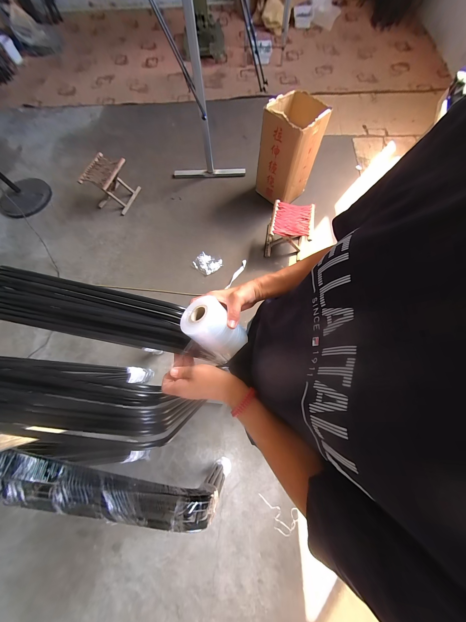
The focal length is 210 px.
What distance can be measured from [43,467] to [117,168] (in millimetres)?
1829

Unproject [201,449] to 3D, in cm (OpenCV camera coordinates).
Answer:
(-17.1, 75.8, 112.8)

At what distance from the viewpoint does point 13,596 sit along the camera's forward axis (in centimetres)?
90.4

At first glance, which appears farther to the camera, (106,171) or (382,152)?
(382,152)

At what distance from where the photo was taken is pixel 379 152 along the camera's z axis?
1.72 metres

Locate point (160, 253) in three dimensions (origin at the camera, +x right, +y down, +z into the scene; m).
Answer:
(-0.543, -0.425, 1.535)

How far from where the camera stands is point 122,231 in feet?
5.26

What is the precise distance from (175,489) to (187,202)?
1.82 meters

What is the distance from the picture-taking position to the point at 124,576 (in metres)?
0.93

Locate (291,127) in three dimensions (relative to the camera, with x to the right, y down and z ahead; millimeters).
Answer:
(324, -1012, 1137)

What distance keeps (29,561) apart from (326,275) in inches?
68.98

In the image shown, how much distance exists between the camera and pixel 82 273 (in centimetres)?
147.8

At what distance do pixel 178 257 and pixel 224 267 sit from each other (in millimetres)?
353

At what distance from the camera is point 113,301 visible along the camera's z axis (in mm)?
384

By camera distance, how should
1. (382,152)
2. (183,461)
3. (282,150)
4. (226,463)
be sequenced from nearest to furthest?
(226,463)
(183,461)
(282,150)
(382,152)

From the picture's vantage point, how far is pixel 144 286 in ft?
4.73

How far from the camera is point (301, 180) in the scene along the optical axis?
1.50 meters

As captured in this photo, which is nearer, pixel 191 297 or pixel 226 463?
pixel 226 463

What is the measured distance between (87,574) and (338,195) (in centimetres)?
282.7

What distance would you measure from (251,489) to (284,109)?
2158mm

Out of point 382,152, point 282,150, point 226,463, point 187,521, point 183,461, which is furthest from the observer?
point 382,152

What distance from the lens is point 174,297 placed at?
140.7 cm

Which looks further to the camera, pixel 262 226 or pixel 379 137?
pixel 379 137
